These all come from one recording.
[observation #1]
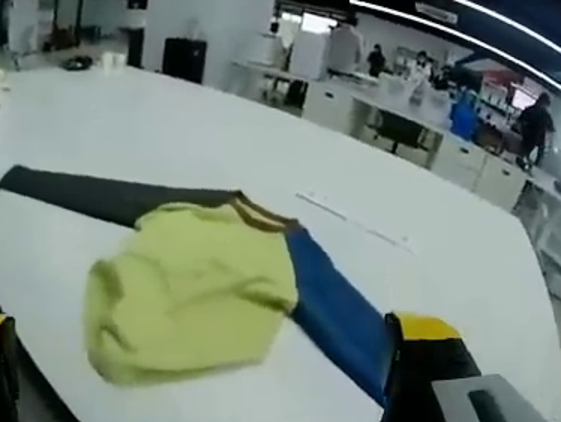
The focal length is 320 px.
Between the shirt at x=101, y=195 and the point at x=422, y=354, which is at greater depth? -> shirt at x=101, y=195
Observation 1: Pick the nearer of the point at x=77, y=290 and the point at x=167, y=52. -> point at x=77, y=290
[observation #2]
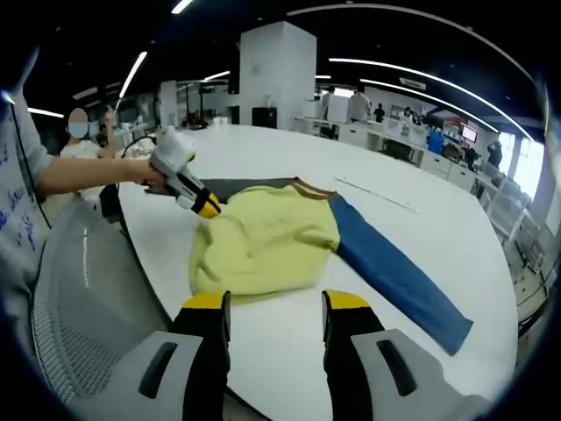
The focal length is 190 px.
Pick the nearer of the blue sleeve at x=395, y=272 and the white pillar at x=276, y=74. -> blue sleeve
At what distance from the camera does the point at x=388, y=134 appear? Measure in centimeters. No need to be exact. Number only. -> 189
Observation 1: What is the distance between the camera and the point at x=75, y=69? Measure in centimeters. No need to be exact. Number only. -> 130
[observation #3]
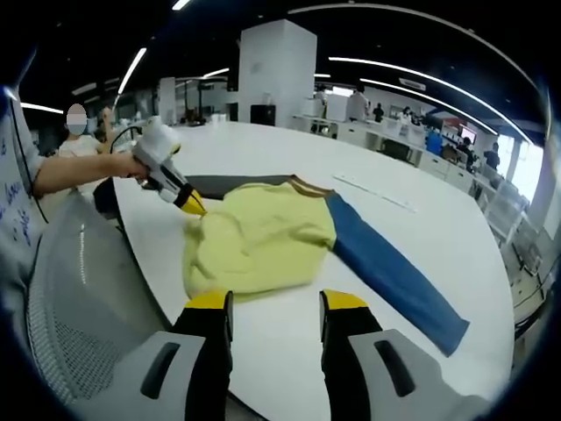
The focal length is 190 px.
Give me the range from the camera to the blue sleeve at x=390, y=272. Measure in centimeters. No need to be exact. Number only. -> 26
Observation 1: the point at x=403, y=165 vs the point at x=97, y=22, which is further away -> point at x=97, y=22
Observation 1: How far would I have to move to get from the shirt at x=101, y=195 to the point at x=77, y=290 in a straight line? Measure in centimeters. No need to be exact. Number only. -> 22
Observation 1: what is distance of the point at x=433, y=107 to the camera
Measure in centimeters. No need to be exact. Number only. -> 221
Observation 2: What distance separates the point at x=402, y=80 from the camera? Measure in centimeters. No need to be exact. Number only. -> 354
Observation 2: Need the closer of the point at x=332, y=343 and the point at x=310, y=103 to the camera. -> point at x=332, y=343
